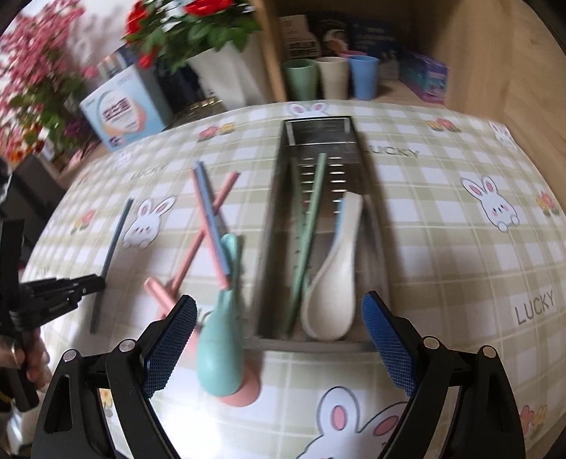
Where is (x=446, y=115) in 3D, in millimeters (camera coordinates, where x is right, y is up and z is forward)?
(344, 243, 345)

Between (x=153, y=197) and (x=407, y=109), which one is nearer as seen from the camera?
(x=153, y=197)

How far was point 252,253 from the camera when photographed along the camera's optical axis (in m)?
0.220

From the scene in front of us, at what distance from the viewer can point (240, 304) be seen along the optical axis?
19.0 cm

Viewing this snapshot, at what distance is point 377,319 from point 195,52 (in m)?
0.490

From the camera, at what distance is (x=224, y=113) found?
1.447ft

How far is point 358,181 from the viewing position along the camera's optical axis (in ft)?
0.842

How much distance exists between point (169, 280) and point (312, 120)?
27.0cm

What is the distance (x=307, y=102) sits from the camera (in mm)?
391

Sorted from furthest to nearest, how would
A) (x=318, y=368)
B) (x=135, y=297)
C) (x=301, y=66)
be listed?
(x=301, y=66)
(x=135, y=297)
(x=318, y=368)

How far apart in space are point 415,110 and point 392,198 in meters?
0.284

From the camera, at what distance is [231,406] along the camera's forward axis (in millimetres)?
135

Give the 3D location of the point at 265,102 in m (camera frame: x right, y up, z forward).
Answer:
(-0.037, 0.282, 0.452)

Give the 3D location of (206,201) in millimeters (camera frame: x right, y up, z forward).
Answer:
(-91, 34, 263)

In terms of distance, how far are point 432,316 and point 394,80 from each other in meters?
0.698

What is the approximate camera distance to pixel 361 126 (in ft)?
1.097

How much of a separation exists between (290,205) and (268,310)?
119 millimetres

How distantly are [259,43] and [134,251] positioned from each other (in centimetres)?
41.5

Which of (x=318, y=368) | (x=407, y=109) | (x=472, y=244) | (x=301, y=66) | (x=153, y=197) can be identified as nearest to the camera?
(x=318, y=368)

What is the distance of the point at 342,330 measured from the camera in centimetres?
14.2

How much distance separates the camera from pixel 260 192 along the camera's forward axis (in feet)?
0.886

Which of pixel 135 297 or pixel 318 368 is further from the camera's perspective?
pixel 135 297

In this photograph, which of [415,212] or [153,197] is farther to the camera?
[153,197]
